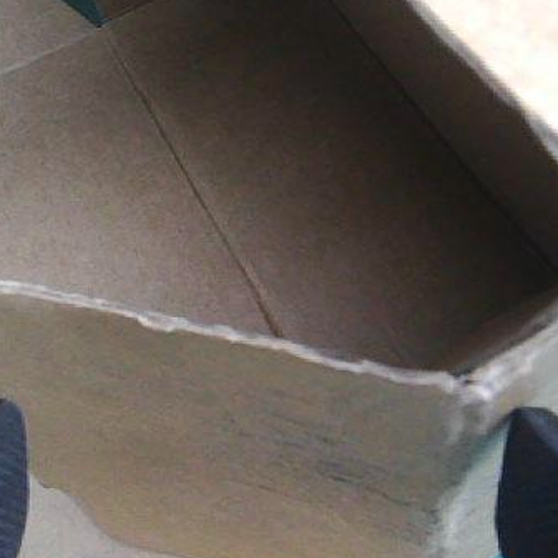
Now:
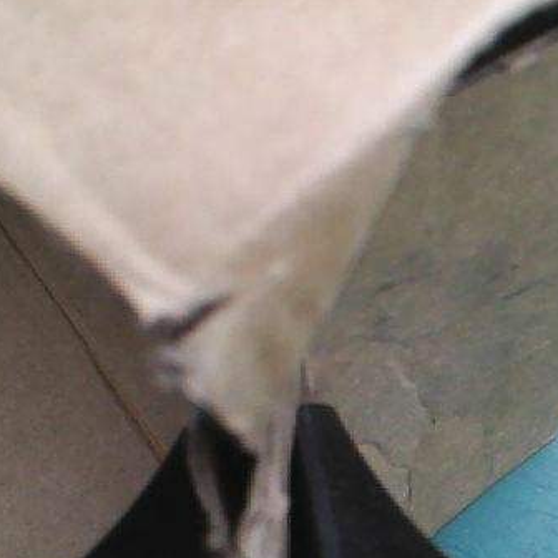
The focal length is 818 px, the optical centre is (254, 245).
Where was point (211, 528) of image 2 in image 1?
on the gripper
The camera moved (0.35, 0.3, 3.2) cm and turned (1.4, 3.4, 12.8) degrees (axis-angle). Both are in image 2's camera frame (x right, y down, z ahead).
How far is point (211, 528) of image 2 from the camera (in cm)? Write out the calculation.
In image 1: it moves with the camera, so can't triangulate
Estimated depth ~ 8.4 cm
